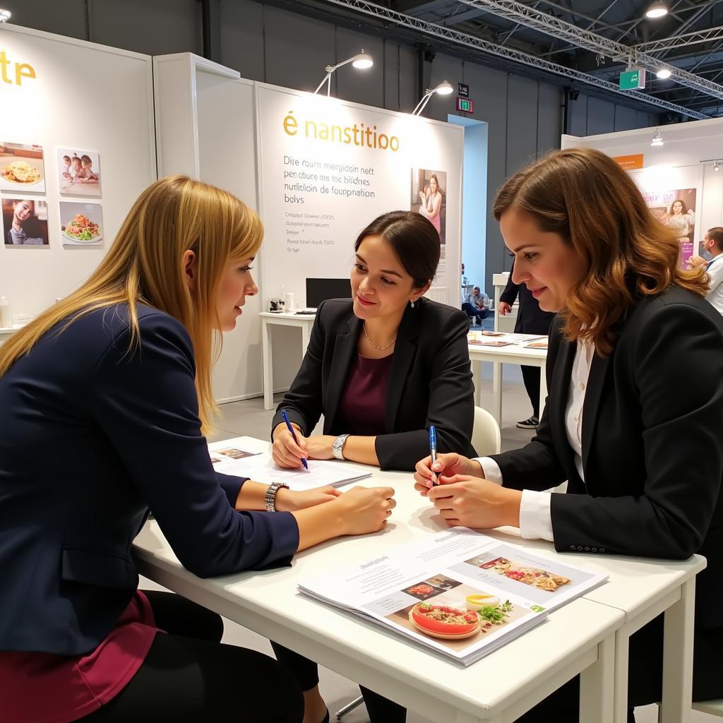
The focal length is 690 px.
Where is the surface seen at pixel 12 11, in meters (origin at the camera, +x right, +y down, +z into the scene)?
(-2.88, -2.89, 5.67)

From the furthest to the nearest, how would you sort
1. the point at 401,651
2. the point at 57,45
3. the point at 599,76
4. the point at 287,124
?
the point at 599,76 → the point at 287,124 → the point at 57,45 → the point at 401,651

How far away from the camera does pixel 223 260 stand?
51.6 inches

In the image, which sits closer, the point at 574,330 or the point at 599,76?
the point at 574,330

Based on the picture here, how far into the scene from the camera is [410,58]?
9406mm

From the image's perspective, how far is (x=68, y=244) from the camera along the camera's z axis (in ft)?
17.2

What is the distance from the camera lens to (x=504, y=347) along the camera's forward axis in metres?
4.20

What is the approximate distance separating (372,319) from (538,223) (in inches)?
34.2

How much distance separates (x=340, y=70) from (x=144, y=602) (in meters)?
8.19

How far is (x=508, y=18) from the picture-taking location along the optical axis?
27.3 ft

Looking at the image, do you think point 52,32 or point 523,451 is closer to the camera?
point 523,451

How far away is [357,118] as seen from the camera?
23.6 ft

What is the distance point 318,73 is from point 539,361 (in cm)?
580

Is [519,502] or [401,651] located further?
[519,502]

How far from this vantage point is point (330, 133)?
6957 millimetres

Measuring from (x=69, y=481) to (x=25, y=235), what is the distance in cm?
456

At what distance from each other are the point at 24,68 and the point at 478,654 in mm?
5376

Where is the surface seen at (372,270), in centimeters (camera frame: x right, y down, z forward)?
(3, -27, 207)

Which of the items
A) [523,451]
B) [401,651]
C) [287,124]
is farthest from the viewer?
[287,124]

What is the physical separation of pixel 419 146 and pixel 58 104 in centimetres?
406

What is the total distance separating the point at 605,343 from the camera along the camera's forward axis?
4.25ft

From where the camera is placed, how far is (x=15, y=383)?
108 cm

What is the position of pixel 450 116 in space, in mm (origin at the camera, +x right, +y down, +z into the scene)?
(1344, -3692, 10344)
